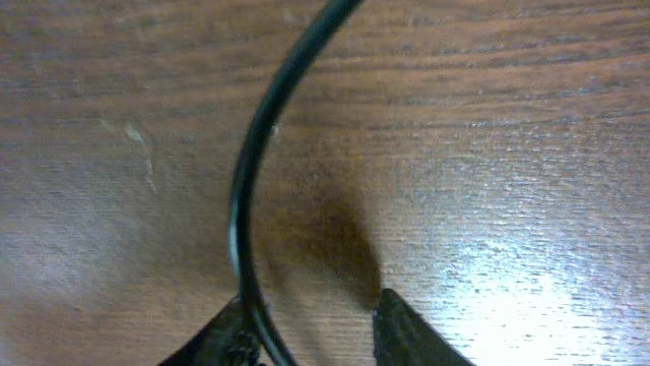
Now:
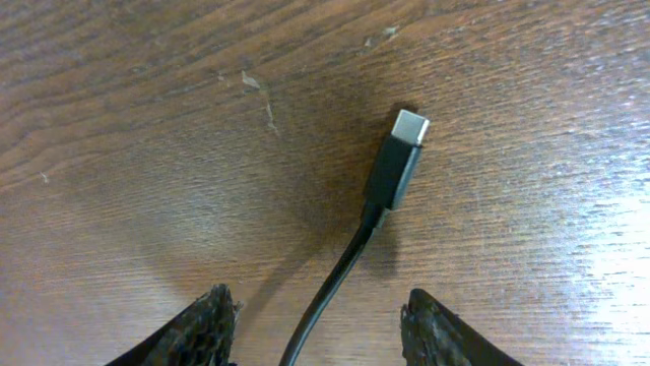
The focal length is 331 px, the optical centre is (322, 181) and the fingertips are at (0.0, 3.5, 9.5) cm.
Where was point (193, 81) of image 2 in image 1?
[70, 116]
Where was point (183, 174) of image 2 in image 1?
[33, 206]
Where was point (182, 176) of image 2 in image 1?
[31, 208]
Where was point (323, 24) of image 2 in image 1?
[216, 103]
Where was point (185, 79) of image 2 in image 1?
[61, 111]
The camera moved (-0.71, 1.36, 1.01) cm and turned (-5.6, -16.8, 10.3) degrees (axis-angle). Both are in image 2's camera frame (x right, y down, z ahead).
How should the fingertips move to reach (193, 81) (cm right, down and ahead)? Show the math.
Same point in image 1: (70, 116)
Lens distortion: small
Corrected for the turn = (70, 116) rotated by (5.6, 16.8, -10.3) degrees = (187, 127)
Shift in y = 127 − 81 = 46 px
Pixels from centre = 127 − 181 = -54 px
Depth = (focal length × move down − pixels from centre × move ahead) / shift = (331 × 1.36 − (-54) × 1.01) / 46 = (450.16 − (-54.54)) / 46 = 504.7 / 46 = 11.0 cm
Right of the camera = (x − centre x) × depth / focal length = (193 − 322) × 11.0 / 331 = -4.3 cm
Down from the camera = (y − centre y) × depth / focal length = (81 − 181) × 11.0 / 331 = -3.3 cm
Offset = (right, down, depth) − fingertips = (-4.3, -3.3, 11.0) − (0.0, 3.5, 9.5) = (-4.3, -6.8, 1.5) cm
Between the fingers? no
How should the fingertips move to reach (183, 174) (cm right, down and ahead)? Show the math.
Same point in image 1: (33, 206)
Lens distortion: small
Corrected for the turn = (33, 206) rotated by (5.6, 16.8, -10.3) degrees = (178, 206)
Shift in y = 206 − 174 = 32 px
Pixels from centre = 206 − 181 = 25 px
Depth = (focal length × move down − pixels from centre × move ahead) / shift = (331 × 1.36 − 25 × 1.01) / 32 = (450.16 − 25.25) / 32 = 424.91 / 32 = 13.3 cm
Right of the camera = (x − centre x) × depth / focal length = (183 − 322) × 13.3 / 331 = -5.6 cm
Down from the camera = (y − centre y) × depth / focal length = (174 − 181) × 13.3 / 331 = -0.3 cm
Offset = (right, down, depth) − fingertips = (-5.6, -0.3, 13.3) − (0.0, 3.5, 9.5) = (-5.6, -3.8, 3.8) cm
Between the fingers? no
